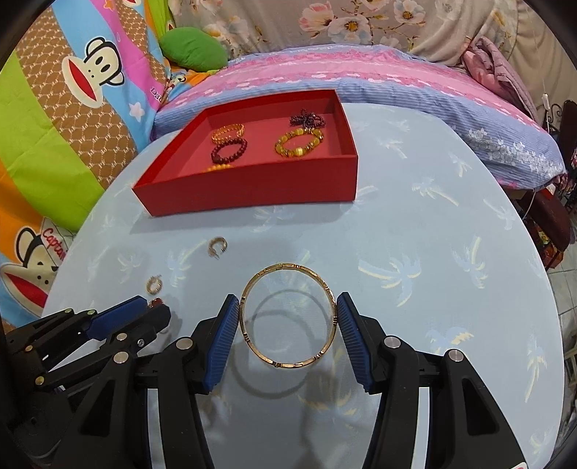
1. what depth is the spot at (247, 151) at
I need it in m.
0.306m
2. what depth is the spot at (354, 382) at
I need it in m.
0.115m
3. what depth is the spot at (352, 308) at
I need it in m.
0.101m
4. what depth is the spot at (260, 145) at
I need it in m.
0.312m
5. what depth is the spot at (259, 107) at
I need it in m.
0.358m
6. what depth is the spot at (246, 389) at
I need it in m.
0.122m
7. Compute the depth of the spot at (209, 93) in camera coordinates. I need it in m.
0.494m
8. Kindly provide the distance between the spot at (259, 107) and the spot at (247, 151). I need it in m.
0.120m
